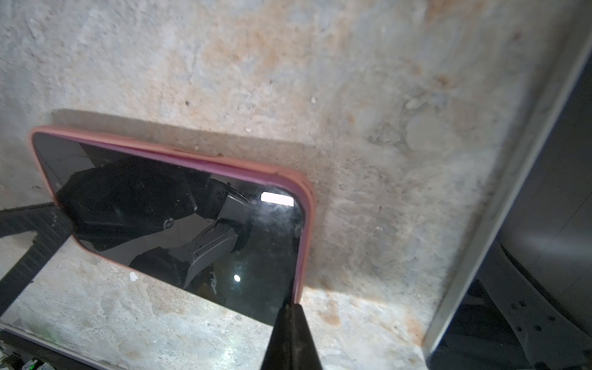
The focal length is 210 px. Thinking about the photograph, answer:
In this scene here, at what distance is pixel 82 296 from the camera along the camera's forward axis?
181mm

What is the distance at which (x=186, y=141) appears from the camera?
95 mm

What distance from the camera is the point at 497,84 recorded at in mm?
60

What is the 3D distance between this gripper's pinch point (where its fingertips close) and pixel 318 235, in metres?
0.039

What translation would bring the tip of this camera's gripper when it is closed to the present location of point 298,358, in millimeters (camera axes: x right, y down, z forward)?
(5, -5, -31)

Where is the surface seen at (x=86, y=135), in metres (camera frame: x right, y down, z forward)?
(-0.097, -0.030, 0.102)

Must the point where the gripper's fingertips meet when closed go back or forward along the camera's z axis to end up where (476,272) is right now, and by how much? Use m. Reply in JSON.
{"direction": "back", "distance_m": 0.021}

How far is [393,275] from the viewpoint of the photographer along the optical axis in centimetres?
9.2

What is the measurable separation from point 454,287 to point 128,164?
153 mm

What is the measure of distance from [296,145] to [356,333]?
0.319 feet

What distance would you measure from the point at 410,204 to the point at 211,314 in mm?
133

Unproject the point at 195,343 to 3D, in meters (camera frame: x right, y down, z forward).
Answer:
(-0.068, 0.103, 0.159)

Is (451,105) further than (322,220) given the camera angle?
No

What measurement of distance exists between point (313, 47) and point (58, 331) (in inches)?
14.11

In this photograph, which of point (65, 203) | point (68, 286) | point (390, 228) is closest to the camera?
point (390, 228)

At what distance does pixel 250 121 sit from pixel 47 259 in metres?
0.143

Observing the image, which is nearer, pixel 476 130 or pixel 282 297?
pixel 476 130

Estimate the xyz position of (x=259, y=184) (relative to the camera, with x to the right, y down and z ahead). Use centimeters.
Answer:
(-1.0, -0.6, 8.4)

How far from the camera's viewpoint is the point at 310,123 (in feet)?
0.256

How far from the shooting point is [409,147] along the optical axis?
7.2 cm

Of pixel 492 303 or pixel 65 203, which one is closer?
pixel 492 303

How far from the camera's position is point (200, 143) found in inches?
3.70

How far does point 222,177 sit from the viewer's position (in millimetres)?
87

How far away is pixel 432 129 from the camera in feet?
0.224

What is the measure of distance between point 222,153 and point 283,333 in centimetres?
7.2

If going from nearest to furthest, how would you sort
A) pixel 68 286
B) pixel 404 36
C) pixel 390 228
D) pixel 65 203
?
pixel 404 36 → pixel 390 228 → pixel 65 203 → pixel 68 286

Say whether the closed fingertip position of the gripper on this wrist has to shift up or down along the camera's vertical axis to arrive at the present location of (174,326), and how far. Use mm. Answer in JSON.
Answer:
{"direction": "down", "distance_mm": 40}
